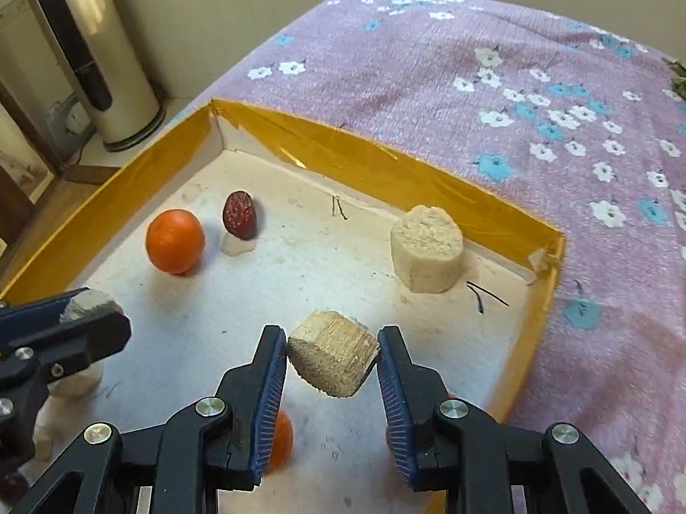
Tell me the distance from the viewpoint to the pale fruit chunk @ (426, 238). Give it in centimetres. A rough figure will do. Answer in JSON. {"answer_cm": 16}
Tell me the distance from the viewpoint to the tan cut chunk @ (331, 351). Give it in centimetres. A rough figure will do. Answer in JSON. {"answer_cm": 11}
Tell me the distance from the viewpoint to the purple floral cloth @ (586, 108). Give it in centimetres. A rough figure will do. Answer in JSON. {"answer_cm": 25}
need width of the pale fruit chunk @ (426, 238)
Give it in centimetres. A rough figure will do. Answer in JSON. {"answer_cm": 3}
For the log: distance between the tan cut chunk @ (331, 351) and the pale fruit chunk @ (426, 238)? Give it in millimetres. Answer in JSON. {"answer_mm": 75}
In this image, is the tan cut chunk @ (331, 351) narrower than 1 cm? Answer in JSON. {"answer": false}
